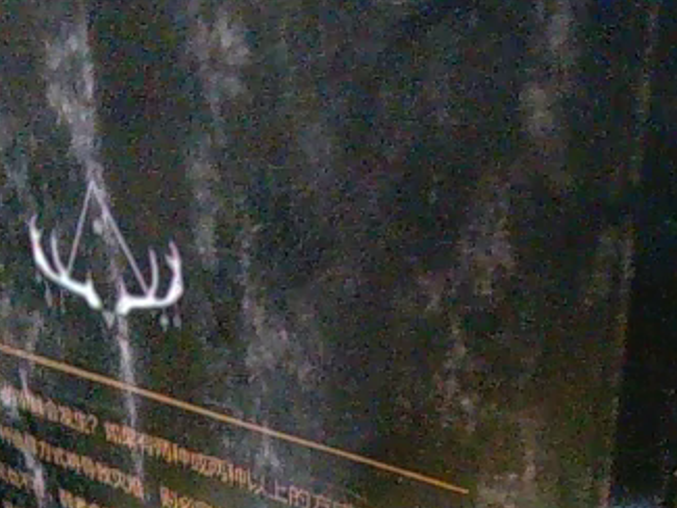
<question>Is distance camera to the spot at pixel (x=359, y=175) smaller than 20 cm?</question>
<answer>Yes.</answer>
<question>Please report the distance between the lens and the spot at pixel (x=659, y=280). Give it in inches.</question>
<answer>2.5 in.</answer>
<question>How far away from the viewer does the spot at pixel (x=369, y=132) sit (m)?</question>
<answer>0.077 m.</answer>
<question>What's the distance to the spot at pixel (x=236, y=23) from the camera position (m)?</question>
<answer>0.084 m.</answer>
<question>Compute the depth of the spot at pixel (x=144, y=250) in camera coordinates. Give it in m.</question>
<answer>0.099 m.</answer>
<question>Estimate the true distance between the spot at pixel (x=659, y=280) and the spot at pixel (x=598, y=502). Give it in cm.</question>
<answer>2.2 cm.</answer>
